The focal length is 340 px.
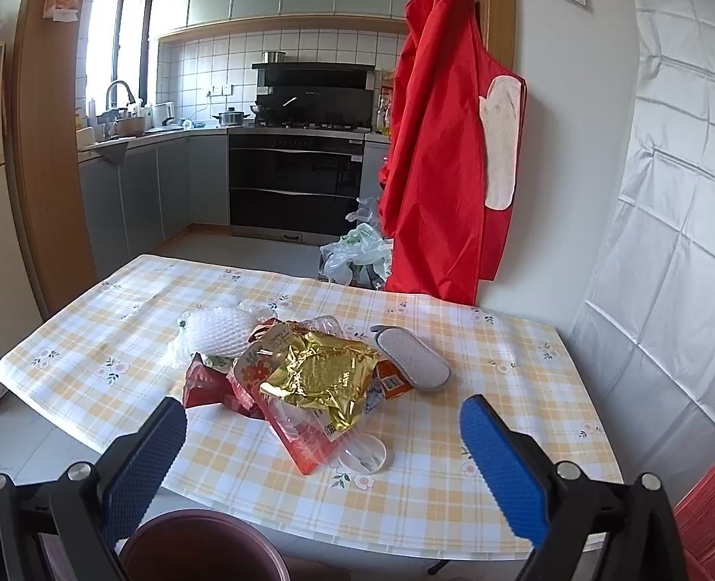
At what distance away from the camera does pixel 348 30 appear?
2.051 meters

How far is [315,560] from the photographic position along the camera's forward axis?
646mm

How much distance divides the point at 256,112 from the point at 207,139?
39.9cm

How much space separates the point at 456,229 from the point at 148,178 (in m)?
1.822

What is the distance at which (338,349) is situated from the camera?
419 mm

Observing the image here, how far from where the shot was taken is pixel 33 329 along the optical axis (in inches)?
37.09

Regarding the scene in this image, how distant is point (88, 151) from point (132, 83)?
4.875ft

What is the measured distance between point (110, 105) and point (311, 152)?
1507mm

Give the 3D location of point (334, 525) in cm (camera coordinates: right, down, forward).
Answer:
(-2.1, 27.8, 33.4)

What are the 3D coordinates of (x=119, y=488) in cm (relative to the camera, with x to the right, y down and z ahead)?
(-5.7, 4.8, 5.8)

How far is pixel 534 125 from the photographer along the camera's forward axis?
60.5 centimetres

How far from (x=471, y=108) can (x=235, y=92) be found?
2.465 meters

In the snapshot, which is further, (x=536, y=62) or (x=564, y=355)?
(x=564, y=355)

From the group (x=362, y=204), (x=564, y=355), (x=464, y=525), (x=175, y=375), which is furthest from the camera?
(x=362, y=204)

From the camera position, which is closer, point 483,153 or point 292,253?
point 483,153

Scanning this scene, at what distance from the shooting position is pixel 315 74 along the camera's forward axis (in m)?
2.158

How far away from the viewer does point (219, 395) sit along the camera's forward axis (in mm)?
454

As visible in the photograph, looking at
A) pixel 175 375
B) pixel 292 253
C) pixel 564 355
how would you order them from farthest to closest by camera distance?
pixel 292 253, pixel 564 355, pixel 175 375

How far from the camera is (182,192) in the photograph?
2.087 metres

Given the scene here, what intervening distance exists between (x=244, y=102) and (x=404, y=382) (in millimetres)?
2674

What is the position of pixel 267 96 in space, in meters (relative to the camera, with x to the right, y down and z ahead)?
(-0.639, -1.470, 2.203)

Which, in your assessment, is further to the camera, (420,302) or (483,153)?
(420,302)

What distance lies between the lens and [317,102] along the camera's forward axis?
88.70 inches
